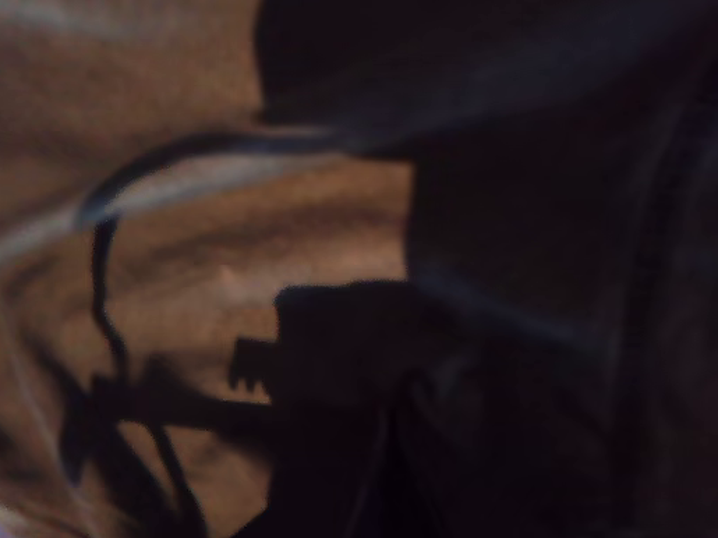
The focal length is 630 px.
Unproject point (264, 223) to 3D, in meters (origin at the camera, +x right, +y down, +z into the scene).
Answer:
(-0.020, -0.010, 0.135)

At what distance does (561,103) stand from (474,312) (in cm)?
4.2

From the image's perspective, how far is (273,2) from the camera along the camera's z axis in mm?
124

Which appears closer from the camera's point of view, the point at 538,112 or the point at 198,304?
the point at 538,112

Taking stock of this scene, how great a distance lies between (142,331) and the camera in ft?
0.489

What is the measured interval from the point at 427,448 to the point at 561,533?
1.64 inches

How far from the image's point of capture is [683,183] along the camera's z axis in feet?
0.353

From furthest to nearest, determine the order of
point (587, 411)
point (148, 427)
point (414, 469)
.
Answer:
point (148, 427) > point (587, 411) > point (414, 469)

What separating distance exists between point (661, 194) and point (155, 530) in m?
0.140

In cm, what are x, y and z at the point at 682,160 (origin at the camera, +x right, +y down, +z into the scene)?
(5.5, -1.8, 10.7)

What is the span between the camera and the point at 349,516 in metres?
0.085

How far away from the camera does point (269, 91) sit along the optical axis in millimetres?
128

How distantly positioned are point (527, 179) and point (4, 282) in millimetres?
127

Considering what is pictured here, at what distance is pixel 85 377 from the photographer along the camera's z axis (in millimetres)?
157

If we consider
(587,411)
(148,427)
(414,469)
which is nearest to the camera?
(414,469)

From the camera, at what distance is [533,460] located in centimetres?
12.5

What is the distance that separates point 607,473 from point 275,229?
0.271 feet

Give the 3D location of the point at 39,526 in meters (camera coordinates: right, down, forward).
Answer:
(-0.086, 0.070, 0.173)

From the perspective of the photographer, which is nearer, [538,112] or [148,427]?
[538,112]

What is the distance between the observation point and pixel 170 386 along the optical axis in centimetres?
14.9

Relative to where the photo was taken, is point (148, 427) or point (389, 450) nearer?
point (389, 450)

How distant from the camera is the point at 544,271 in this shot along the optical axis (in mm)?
118
